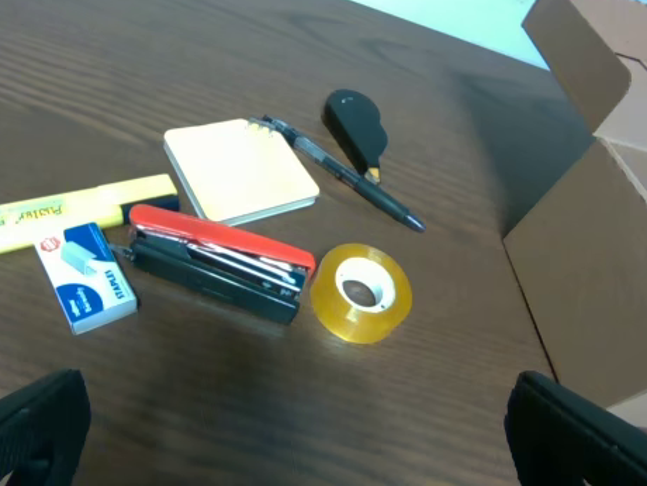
I'm curious how long the red-and-black stapler located at <239, 266> is. [m] Format: JSON
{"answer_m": 0.095}

